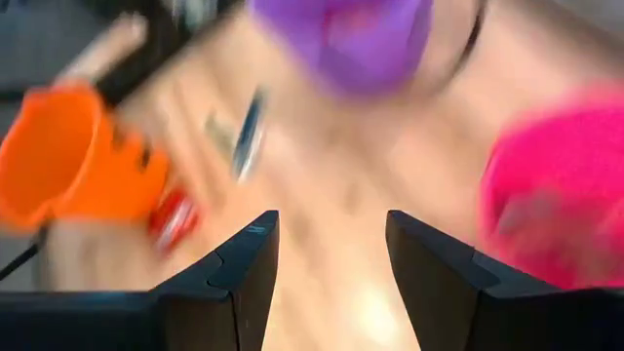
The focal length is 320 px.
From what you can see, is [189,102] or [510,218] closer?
[510,218]

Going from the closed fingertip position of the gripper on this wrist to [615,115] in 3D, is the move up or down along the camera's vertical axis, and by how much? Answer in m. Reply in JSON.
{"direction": "up", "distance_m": 0.055}

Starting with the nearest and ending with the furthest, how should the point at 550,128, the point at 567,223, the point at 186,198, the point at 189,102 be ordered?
the point at 550,128 → the point at 567,223 → the point at 186,198 → the point at 189,102

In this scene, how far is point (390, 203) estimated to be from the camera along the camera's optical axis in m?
0.326

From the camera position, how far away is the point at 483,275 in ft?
0.211

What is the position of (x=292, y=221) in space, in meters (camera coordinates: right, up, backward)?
(-0.020, -0.054, -0.359)

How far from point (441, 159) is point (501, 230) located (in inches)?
3.37

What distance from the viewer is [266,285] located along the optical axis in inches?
3.35

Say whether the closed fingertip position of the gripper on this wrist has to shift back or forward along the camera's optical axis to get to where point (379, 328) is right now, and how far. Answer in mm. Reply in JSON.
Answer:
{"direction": "forward", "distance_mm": 187}

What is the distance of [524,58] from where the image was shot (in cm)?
32.0

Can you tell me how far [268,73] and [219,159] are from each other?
13.5 cm

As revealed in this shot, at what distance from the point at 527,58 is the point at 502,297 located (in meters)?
0.352

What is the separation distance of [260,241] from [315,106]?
33.0cm

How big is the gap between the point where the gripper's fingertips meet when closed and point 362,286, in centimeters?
22.7

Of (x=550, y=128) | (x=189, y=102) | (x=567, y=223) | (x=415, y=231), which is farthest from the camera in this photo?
(x=189, y=102)

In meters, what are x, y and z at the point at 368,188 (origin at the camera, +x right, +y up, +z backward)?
(0.062, -0.016, -0.339)

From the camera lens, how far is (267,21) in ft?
0.888

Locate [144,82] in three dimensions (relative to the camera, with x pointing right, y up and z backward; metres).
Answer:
(-0.273, 0.151, -0.521)

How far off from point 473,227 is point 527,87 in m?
0.151

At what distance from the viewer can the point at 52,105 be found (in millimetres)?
373

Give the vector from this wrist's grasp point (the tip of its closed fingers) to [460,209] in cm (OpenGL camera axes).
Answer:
(13.3, -1.5, -19.2)

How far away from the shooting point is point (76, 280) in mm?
449

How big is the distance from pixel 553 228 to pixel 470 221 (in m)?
0.063

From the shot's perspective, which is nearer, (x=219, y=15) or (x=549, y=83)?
(x=549, y=83)

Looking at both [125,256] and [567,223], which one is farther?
[125,256]

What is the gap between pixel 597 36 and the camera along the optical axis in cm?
29.8

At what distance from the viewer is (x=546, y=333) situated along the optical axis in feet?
0.152
